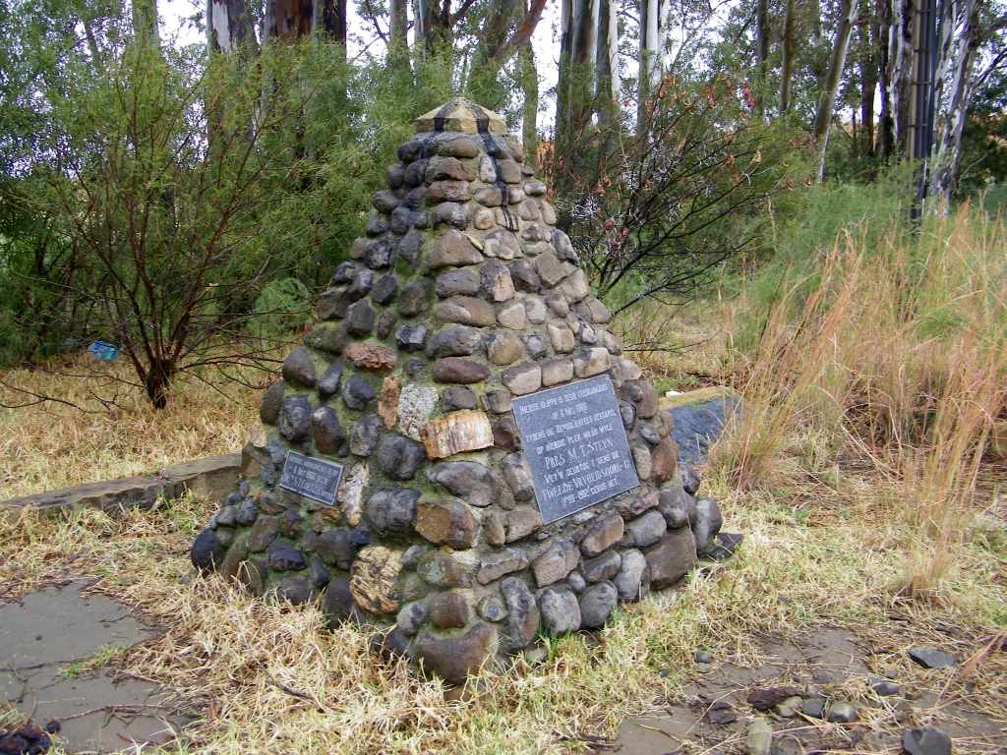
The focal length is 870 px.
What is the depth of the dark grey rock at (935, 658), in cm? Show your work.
Endpoints: (907, 653), (955, 663)
Physical size ≈ 17.3 cm
Apparent size = √((955 - 907)² + (663 - 653)²) = 49 px
Depth = focal length × physical size / apparent size = 870 × 17.3 / 49 = 307.2 cm
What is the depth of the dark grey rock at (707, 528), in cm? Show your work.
Endpoints: (707, 497), (707, 551)
Physical size ≈ 22.5 cm
Apparent size = 551 - 497 = 54 px
Depth = focal length × physical size / apparent size = 870 × 22.5 / 54 = 362.5 cm
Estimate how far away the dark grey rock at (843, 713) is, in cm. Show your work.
Endpoints: (827, 712), (857, 712)
Physical size ≈ 9.6 cm
Apparent size = 857 - 827 = 30 px
Depth = focal length × physical size / apparent size = 870 × 9.6 / 30 = 278.4 cm
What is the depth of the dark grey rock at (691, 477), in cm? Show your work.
Endpoints: (690, 465), (693, 495)
Physical size ≈ 12.9 cm
Apparent size = √((693 - 690)² + (495 - 465)²) = 30 px
Depth = focal length × physical size / apparent size = 870 × 12.9 / 30 = 374.1 cm
